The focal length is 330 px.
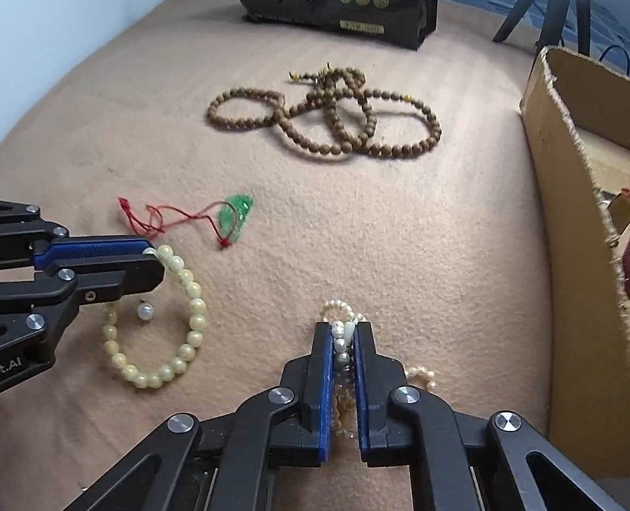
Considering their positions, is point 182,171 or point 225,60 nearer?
point 182,171

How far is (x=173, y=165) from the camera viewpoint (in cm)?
19.9

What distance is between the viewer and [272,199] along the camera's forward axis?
0.578 ft

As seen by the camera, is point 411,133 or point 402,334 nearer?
point 402,334

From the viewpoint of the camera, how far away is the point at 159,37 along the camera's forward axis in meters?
0.33

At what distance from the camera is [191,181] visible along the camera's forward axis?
0.624ft

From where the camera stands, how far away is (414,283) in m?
0.14

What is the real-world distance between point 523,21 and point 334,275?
21.20 inches

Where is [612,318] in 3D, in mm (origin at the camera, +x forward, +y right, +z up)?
(72, 96, -22)

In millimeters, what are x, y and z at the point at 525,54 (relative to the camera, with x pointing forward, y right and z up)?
(263, 236, 231)

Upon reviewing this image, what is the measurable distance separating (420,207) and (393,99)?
8.6 centimetres

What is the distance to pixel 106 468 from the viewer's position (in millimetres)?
112

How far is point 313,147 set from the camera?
185mm

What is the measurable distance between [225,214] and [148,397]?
104 millimetres

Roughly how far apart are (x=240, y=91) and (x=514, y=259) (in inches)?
8.82

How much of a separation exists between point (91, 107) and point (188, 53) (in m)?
0.12

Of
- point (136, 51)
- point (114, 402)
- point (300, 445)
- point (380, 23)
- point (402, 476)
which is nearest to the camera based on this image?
point (300, 445)

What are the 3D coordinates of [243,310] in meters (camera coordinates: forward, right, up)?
(0.147, -0.033, -0.025)

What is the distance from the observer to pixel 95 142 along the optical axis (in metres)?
0.23

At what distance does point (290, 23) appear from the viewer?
0.30 metres

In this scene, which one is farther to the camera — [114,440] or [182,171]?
[182,171]

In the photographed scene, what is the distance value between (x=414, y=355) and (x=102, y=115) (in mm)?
334

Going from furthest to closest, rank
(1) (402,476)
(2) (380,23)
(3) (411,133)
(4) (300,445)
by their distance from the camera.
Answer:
(2) (380,23) → (3) (411,133) → (1) (402,476) → (4) (300,445)
